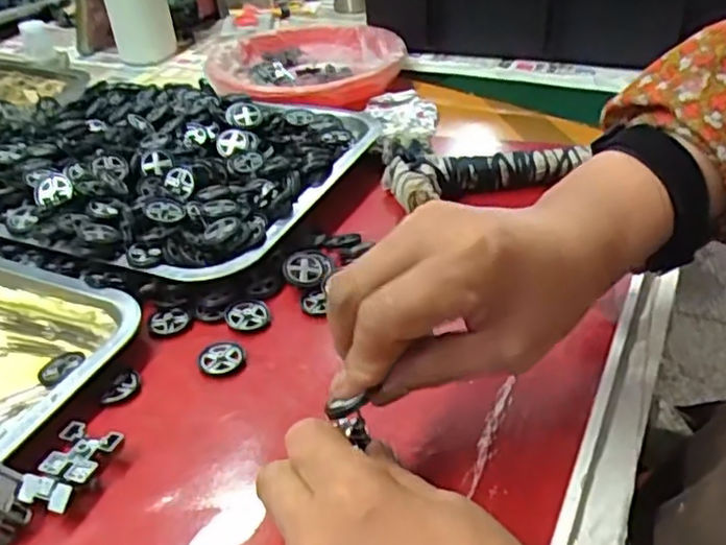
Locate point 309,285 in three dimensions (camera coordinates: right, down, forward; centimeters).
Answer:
(-3.5, 0.8, 45.7)

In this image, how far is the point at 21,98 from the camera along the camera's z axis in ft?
2.332

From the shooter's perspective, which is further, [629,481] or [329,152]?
[329,152]

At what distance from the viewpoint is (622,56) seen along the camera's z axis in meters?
0.704

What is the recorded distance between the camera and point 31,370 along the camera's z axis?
1.356 feet

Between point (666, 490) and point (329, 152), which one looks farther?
point (329, 152)

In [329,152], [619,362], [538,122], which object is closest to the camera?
[619,362]

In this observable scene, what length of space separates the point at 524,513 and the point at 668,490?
0.093 m

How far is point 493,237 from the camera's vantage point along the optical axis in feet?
0.931

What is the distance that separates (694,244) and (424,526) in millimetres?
204

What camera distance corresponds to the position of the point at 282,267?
1.523 ft

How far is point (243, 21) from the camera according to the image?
85.0 centimetres

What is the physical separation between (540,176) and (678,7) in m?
0.264

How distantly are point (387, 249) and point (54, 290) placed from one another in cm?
26.2

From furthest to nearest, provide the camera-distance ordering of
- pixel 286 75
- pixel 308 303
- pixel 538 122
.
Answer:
pixel 286 75 > pixel 538 122 > pixel 308 303

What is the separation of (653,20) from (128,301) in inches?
21.60

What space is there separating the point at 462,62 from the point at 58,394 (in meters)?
0.536

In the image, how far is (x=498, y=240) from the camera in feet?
0.929

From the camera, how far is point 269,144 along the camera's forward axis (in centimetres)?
59.2

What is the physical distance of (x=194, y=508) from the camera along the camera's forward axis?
0.332 metres

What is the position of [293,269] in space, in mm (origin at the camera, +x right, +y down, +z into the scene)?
(-45, -2, 459)

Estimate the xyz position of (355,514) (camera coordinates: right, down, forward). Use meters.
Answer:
(-0.003, 0.085, 0.248)

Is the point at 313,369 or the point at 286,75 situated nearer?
the point at 313,369
